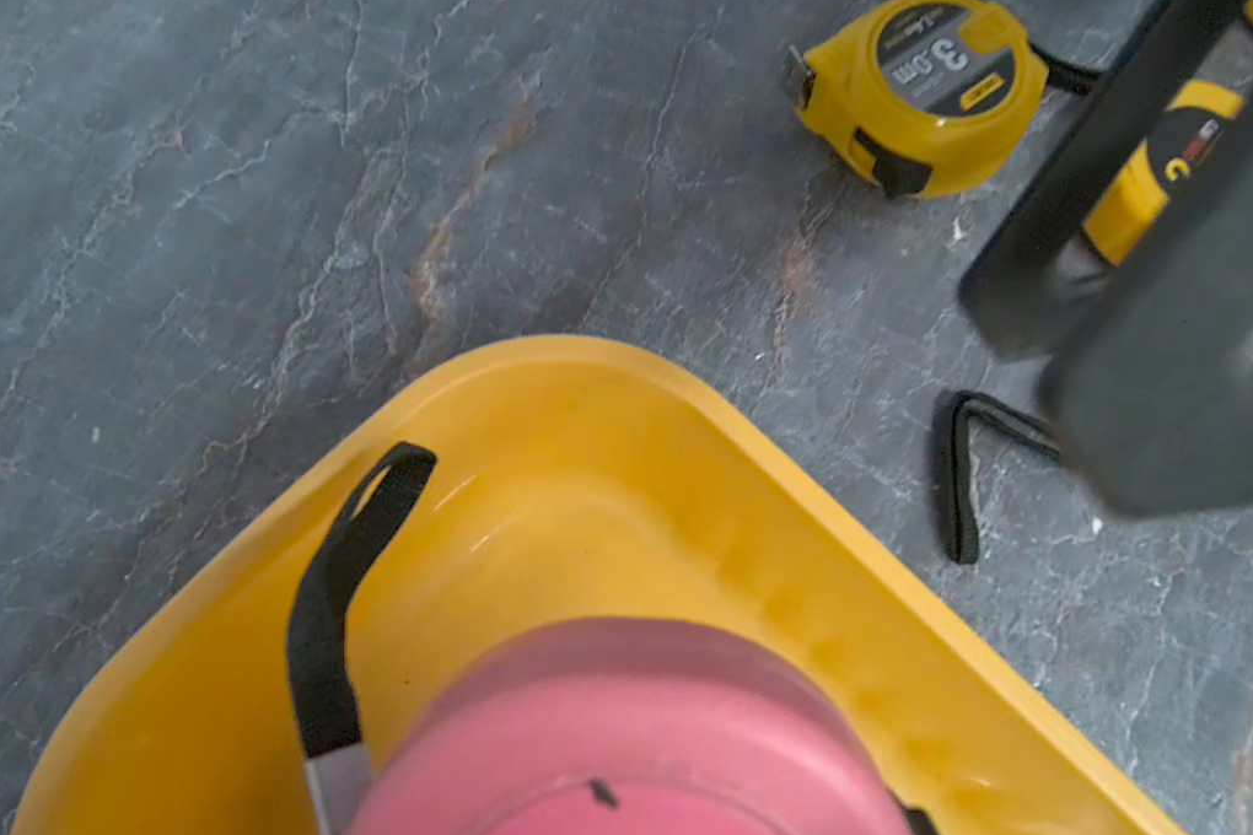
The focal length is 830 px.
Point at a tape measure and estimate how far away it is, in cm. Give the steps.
Location: (914, 92)
Edge pixels: (877, 7), (974, 185)
Size in the image = sqrt((974 - 877)^2 + (185 - 7)^2) = 203 px
True size: about 5.8 cm
Distance = focal length * true size / size in the image = 830 * 5.8 / 203 = 23.7 cm
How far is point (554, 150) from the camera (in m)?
0.265
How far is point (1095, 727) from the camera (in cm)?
22.2
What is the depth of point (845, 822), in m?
0.074
